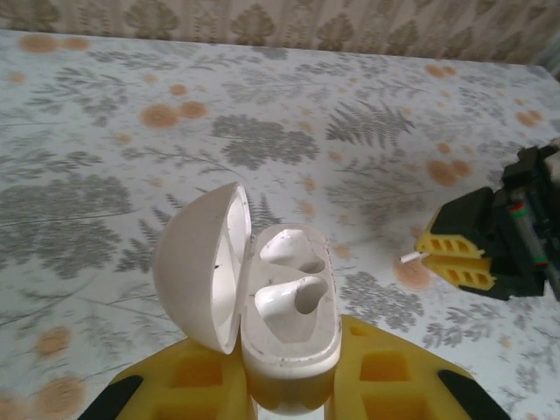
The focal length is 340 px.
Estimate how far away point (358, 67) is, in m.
0.56
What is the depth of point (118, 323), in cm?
26.1
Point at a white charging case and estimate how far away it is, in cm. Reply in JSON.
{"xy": [219, 280], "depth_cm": 6.2}
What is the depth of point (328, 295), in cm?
7.3
